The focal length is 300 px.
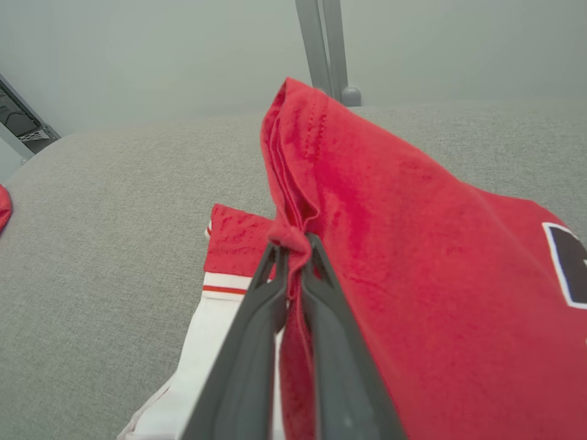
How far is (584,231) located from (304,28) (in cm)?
55.7

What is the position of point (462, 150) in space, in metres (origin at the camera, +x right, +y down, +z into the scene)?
(0.150, -0.062, 0.272)

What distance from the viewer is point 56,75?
842 millimetres

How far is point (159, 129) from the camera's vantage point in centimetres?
44.8

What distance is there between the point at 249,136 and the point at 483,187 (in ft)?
0.82

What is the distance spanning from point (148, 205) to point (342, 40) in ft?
1.58

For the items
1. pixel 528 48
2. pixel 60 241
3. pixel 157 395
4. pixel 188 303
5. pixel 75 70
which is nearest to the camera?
pixel 157 395

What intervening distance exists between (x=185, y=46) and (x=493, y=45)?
2.005ft

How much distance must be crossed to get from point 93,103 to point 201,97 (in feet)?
1.30

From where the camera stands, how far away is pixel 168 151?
0.39 metres

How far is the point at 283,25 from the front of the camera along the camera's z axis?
58.1cm

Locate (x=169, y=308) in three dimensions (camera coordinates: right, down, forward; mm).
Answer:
(-97, 69, 233)

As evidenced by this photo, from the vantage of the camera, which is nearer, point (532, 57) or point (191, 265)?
point (191, 265)

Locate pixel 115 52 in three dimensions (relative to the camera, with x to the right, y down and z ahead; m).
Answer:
(-0.446, -0.421, 0.727)

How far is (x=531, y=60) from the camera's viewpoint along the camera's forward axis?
1.682 ft

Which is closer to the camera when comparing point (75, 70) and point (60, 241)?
point (60, 241)

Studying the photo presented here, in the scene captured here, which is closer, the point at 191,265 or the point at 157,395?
the point at 157,395

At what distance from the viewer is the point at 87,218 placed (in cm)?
33.4

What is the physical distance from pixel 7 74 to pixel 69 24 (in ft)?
1.33

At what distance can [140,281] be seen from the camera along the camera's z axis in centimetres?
25.7

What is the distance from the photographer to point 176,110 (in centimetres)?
82.7

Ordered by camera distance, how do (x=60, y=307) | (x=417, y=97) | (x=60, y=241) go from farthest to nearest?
(x=417, y=97) > (x=60, y=241) > (x=60, y=307)

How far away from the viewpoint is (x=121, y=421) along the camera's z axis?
0.19 metres
